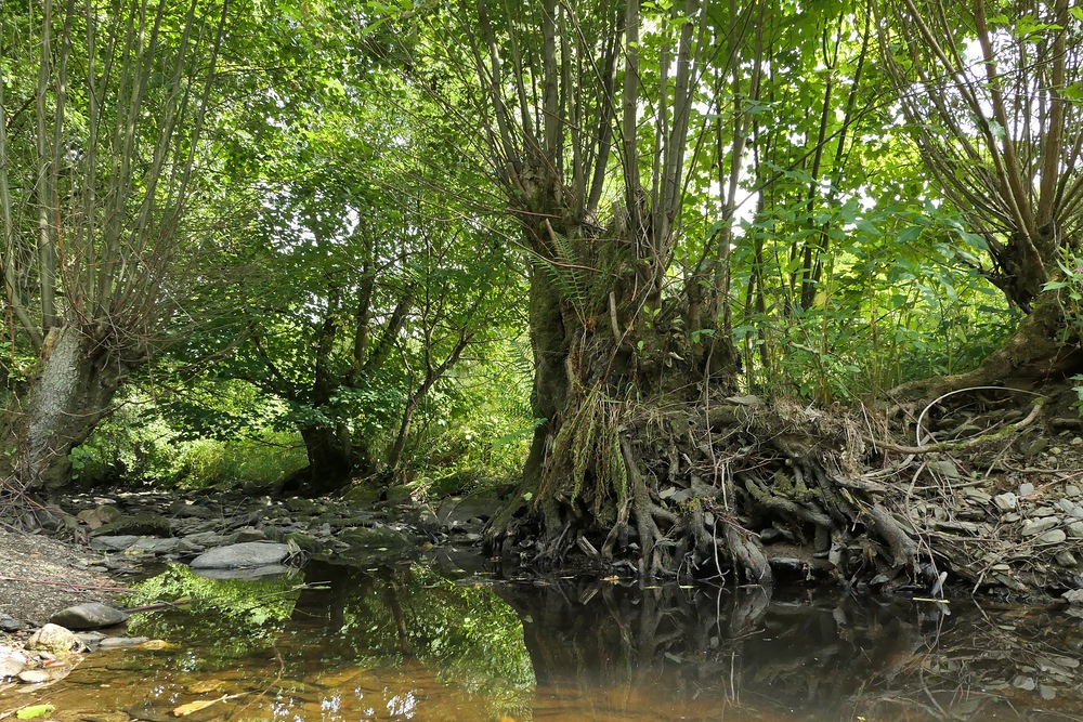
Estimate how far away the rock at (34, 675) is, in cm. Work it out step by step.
Opposite edges: (17, 676), (50, 676)
True span: about 12.4 cm
Span in pixels = 50 - 17 = 33 px
Focal length: about 670 px
Distance = focal length * true span / span in pixels = 670 * 12.4 / 33 = 251.8 cm
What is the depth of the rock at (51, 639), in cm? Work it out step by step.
Opposite edges: (28, 639), (83, 648)
True span: about 24.3 cm
Span in pixels = sqrt((83 - 28)^2 + (648 - 639)^2) = 56 px
Distance = focal length * true span / span in pixels = 670 * 24.3 / 56 = 290.7 cm
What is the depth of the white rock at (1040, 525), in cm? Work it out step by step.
Opposite edges: (1020, 529), (1059, 522)
True span: about 23.1 cm
Span in pixels = sqrt((1059 - 1020)^2 + (529 - 522)^2) = 40 px
Distance = focal length * true span / span in pixels = 670 * 23.1 / 40 = 386.9 cm
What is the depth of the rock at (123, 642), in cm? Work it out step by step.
Opposite edges: (99, 643), (148, 641)
True span: about 22.2 cm
Span in pixels = sqrt((148 - 99)^2 + (643 - 641)^2) = 49 px
Distance = focal length * true span / span in pixels = 670 * 22.2 / 49 = 303.6 cm
